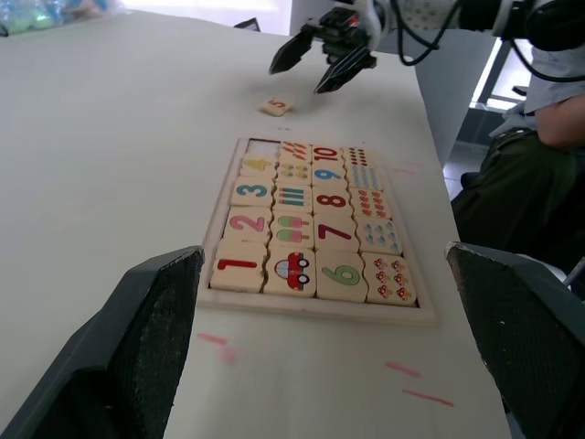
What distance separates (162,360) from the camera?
0.233 ft

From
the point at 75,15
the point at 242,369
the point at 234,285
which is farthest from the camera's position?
the point at 75,15

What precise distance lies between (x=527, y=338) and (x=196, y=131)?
316mm

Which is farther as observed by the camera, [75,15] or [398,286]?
[75,15]

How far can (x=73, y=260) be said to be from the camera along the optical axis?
0.191m

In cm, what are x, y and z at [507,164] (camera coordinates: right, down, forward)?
(52.3, -13.3, 87.0)

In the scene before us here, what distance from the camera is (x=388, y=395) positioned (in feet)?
0.508

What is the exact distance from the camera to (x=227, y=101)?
402 millimetres

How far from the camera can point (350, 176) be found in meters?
0.295

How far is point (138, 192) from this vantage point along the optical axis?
24.7 cm

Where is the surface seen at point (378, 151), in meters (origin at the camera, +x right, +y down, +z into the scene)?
(0.084, -0.066, 0.352)

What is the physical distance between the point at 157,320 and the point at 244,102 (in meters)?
0.370

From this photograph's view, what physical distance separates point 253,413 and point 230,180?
0.562 ft

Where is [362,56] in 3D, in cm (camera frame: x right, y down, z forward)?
(7.8, -18.3, 40.3)

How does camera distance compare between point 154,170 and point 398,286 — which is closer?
point 398,286

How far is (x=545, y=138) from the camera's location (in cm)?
84.1

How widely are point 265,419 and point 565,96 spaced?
95.9 cm

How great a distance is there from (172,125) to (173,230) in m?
0.155

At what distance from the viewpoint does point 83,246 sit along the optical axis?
0.200 m

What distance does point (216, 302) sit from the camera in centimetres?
18.1

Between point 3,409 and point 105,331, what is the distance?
117 millimetres

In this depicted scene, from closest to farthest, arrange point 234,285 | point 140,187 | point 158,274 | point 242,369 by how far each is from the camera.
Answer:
point 158,274, point 242,369, point 234,285, point 140,187
